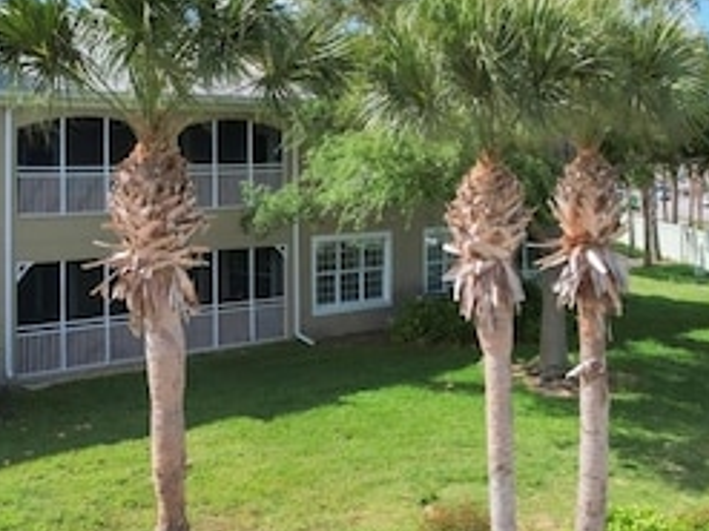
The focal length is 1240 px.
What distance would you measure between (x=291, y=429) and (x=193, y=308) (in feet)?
35.8

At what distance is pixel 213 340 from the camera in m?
24.7

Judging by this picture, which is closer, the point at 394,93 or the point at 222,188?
the point at 394,93

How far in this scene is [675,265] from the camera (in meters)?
47.6

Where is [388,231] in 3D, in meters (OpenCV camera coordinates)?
(0.77, -0.77, 28.35)

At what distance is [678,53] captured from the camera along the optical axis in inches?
352

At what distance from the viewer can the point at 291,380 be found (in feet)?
70.7

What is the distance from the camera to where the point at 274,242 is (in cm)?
2586

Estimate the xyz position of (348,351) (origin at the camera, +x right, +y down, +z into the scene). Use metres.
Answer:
(-0.13, 1.75, 24.98)

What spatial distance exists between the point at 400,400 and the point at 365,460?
12.9ft

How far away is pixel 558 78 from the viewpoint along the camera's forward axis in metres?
8.22

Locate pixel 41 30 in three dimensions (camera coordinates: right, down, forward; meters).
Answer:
(-1.78, -1.33, 7.05)

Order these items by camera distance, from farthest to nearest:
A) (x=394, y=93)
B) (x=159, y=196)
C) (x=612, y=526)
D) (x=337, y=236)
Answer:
(x=337, y=236)
(x=612, y=526)
(x=394, y=93)
(x=159, y=196)

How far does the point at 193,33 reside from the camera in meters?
7.04

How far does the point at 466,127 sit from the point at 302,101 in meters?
1.11

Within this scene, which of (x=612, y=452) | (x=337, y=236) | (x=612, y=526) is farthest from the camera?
(x=337, y=236)

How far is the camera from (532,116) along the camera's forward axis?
8.22 metres

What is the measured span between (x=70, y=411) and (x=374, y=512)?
22.7ft

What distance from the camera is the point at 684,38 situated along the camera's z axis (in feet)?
29.4

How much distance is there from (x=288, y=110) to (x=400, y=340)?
18.2 metres

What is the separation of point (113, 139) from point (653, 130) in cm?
1542

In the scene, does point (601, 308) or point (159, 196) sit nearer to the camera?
point (159, 196)
